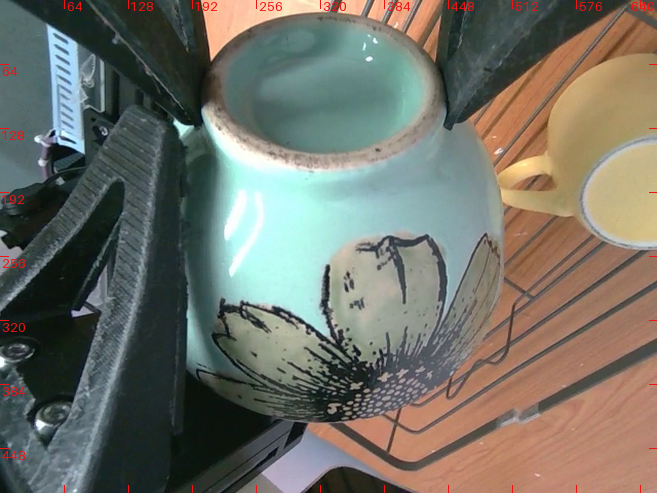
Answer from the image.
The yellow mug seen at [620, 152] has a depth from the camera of 17.3 centimeters.
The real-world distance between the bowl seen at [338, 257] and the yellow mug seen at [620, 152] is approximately 16.0 centimeters.
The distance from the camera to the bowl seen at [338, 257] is 8.2 centimeters.
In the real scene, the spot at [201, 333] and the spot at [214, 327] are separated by 0.5 centimeters, point to point.
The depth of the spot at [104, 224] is 9.1 centimeters.
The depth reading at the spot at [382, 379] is 9.8 centimeters.
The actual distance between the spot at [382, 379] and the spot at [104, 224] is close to 7.4 centimeters.
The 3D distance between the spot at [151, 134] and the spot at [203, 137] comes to 1.3 centimeters.
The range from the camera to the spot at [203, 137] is 8.9 centimeters.
